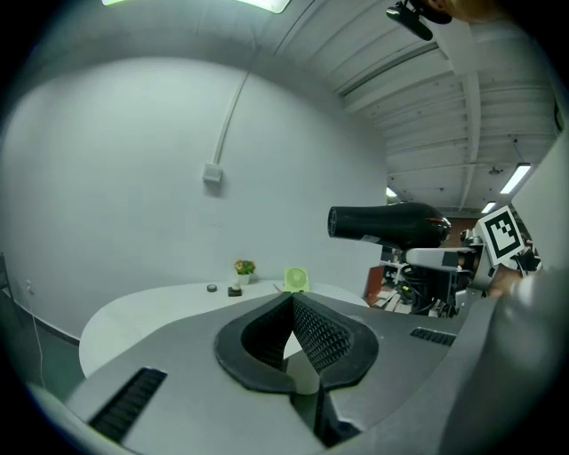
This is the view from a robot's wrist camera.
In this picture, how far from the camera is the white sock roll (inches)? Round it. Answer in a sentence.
I don't see any white sock roll in this image.
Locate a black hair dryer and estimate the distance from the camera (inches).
(387, 222), 6 inches
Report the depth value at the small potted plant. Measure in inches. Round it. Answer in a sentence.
Its depth is about 27 inches.
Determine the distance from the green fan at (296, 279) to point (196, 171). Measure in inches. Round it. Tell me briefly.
31 inches or so.
